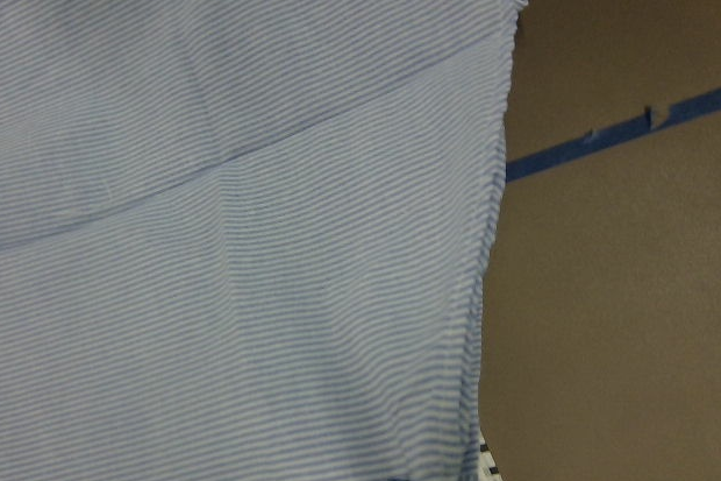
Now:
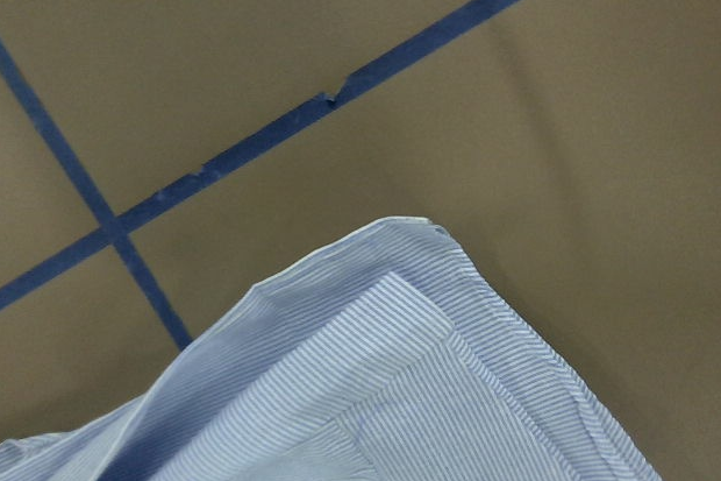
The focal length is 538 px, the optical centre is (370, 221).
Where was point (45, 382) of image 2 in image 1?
out of view
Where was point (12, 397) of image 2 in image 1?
out of view
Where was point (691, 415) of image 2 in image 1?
out of view
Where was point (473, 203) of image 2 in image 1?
out of view
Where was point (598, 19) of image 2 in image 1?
out of view
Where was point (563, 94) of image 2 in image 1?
out of view
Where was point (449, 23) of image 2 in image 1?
out of view
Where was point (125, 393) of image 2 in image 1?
out of view
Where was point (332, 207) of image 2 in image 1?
out of view
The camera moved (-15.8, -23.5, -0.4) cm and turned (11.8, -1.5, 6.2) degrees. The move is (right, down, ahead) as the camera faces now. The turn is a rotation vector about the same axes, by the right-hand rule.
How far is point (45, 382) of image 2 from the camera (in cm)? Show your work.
In image 1: out of view, so can't triangulate
Depth by eye ≈ 28.3 cm
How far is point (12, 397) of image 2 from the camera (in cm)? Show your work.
In image 1: out of view, so can't triangulate
Depth by eye ≈ 28.8 cm
